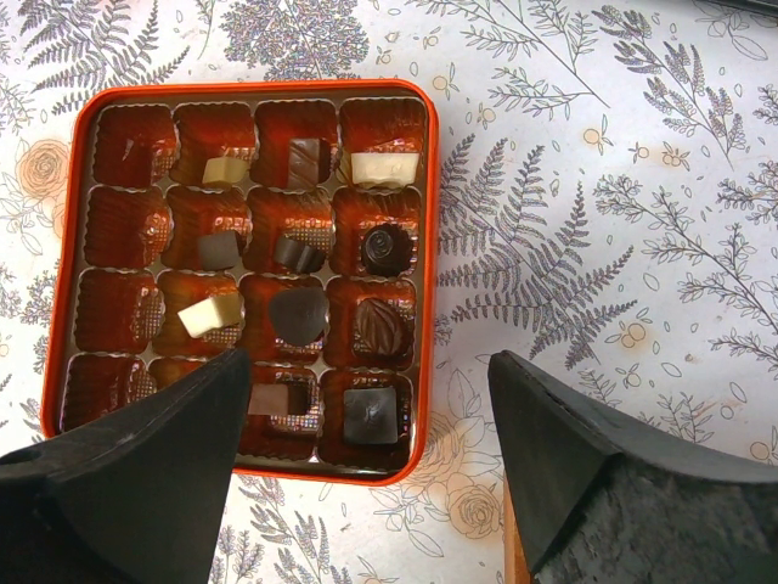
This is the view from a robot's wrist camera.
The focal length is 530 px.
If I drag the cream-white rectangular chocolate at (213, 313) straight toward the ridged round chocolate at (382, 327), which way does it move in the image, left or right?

right

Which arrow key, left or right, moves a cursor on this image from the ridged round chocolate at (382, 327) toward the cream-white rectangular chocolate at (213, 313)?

left

